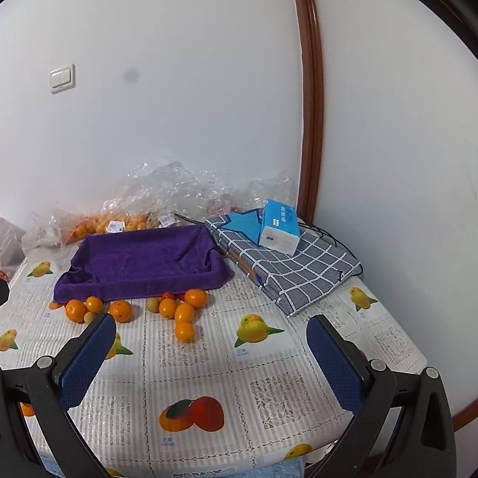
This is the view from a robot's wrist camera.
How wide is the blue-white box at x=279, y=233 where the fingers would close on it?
3.6 inches

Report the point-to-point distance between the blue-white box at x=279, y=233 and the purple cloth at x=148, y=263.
11.9 inches

